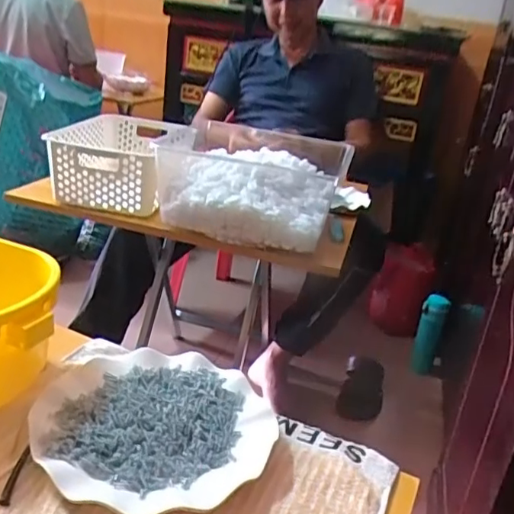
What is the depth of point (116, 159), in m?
0.997
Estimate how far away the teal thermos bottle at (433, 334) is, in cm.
154.3
